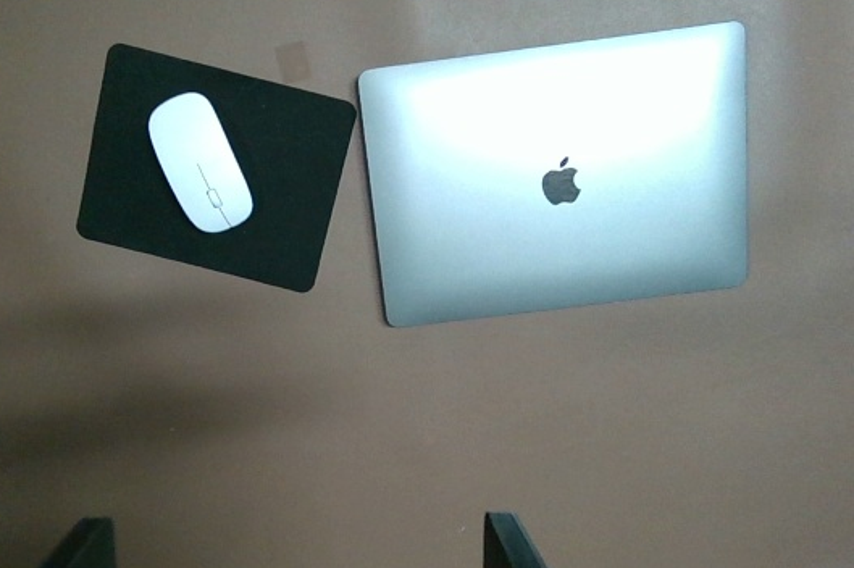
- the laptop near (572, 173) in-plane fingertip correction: Right: 7.7 inches, up: 5.0 inches.
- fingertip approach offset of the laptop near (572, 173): 13.8 inches.
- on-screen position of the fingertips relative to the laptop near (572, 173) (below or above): Below.
